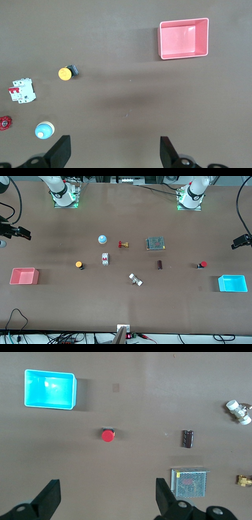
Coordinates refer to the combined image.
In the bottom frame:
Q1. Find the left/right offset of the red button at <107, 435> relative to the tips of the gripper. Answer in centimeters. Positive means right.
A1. -2.7

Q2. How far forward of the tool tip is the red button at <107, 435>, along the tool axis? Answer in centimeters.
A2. 35.5

